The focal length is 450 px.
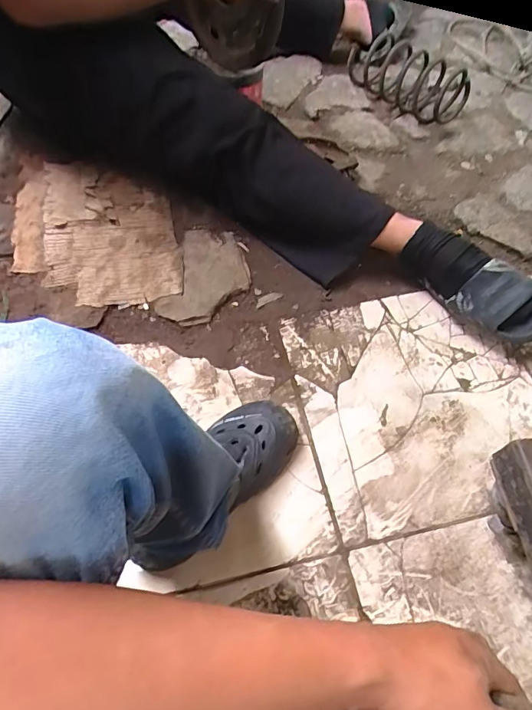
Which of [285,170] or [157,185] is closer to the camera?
[285,170]

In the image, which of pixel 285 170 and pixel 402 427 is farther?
pixel 285 170

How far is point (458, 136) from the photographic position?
41.04 inches

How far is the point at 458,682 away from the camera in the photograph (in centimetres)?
25.4

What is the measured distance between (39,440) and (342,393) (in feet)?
1.891

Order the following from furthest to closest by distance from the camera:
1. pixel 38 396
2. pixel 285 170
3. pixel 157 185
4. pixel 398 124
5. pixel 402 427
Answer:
pixel 398 124
pixel 157 185
pixel 285 170
pixel 402 427
pixel 38 396

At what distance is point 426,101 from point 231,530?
104.2 cm

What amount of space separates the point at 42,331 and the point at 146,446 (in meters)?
0.099

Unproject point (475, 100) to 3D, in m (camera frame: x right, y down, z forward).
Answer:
(0.522, -0.633, 1.117)

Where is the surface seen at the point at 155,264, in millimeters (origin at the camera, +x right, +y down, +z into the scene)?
(-204, -167, 824)

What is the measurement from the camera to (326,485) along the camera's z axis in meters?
0.655

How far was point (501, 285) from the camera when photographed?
2.357 ft

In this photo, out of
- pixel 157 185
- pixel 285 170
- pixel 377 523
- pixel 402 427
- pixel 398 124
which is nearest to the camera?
pixel 377 523

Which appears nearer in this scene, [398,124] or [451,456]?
[451,456]

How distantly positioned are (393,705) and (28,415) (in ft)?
0.806

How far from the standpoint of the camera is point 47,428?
203 mm

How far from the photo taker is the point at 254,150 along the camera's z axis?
76.1cm

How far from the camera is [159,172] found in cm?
87.9

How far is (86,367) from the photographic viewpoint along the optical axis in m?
0.229

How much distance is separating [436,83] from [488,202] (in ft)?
1.168

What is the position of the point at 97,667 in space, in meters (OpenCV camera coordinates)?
(-0.076, 0.140, 0.201)

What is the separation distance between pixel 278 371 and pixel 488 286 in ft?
1.204

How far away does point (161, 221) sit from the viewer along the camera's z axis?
88.3 centimetres
